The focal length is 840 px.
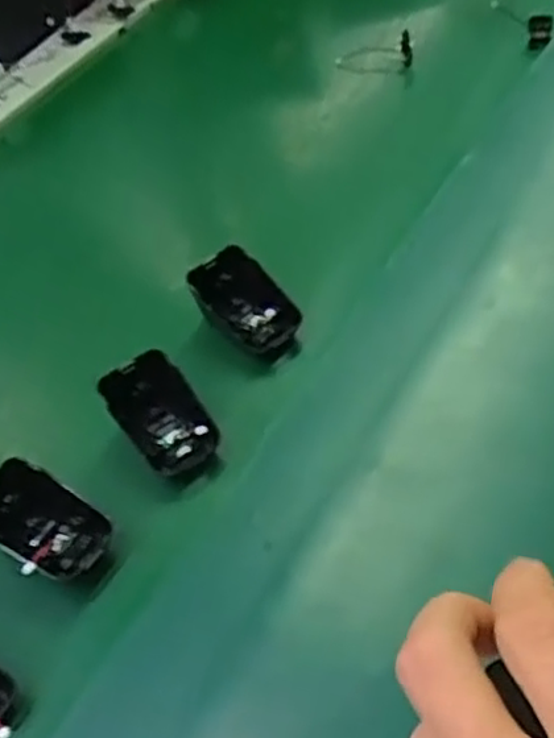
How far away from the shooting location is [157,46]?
0.900 meters

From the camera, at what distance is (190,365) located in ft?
1.720

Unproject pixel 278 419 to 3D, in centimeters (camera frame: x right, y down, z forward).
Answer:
(0.3, 3.2, 49.0)

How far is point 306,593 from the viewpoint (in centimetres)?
39.6

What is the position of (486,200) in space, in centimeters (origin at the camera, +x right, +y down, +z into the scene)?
(14.7, -11.3, 58.6)

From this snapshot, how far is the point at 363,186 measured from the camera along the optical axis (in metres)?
0.790

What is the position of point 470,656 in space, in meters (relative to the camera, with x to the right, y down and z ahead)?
(0.046, 0.068, 0.188)

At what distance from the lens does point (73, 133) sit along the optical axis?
914 mm

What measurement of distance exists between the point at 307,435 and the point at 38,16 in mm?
534

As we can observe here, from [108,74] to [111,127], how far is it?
5.8 cm

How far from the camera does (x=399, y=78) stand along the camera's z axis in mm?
734

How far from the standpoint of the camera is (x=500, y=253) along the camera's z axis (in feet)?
1.829

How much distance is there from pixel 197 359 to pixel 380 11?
64.8 centimetres

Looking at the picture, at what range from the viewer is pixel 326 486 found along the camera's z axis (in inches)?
17.50

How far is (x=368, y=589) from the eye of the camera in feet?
1.307
